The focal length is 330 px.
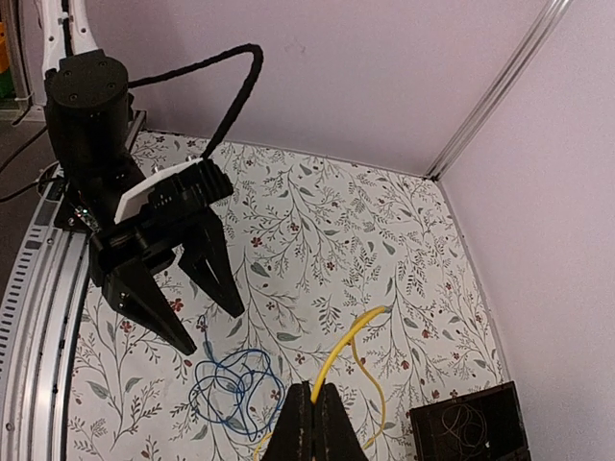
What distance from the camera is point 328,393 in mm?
83

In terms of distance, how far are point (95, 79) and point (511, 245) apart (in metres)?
0.71

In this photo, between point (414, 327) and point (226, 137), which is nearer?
point (414, 327)

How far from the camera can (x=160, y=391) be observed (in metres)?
0.34

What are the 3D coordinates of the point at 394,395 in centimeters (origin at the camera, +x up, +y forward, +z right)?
(-24.7, 43.2, 12.7)

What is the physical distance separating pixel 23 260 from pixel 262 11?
0.56 m

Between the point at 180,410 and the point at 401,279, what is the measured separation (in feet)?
1.37

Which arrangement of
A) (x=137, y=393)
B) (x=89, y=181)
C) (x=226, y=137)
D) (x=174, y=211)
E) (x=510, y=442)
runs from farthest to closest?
(x=226, y=137), (x=510, y=442), (x=137, y=393), (x=89, y=181), (x=174, y=211)

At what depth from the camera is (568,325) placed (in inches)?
16.86

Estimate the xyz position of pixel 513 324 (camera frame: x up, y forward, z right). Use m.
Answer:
(-0.192, 0.549, 0.410)

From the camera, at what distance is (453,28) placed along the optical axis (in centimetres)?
51.3

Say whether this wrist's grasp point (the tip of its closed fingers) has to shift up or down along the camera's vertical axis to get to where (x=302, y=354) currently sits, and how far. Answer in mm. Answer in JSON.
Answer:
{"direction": "down", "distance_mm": 123}

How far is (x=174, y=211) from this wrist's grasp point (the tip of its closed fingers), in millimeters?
126

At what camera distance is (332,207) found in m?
0.61

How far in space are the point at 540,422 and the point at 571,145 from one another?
514mm

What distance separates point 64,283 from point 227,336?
0.811 ft

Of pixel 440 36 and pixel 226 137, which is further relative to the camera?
pixel 226 137

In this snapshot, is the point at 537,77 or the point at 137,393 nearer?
the point at 137,393

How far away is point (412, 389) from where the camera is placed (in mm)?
445

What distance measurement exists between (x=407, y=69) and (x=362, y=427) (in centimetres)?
64.5

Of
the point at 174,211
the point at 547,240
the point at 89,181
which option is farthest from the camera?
the point at 547,240

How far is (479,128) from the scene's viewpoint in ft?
2.26

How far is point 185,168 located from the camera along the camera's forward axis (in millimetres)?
168

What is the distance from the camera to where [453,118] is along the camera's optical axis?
0.70 metres

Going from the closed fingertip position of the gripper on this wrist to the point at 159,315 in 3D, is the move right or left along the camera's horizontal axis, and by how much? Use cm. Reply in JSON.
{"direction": "left", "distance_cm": 10.1}

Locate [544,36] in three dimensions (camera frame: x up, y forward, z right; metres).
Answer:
(0.403, 0.479, 0.493)

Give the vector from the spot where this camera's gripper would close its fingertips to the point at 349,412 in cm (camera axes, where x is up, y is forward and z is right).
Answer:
(-20.0, 30.5, 5.4)
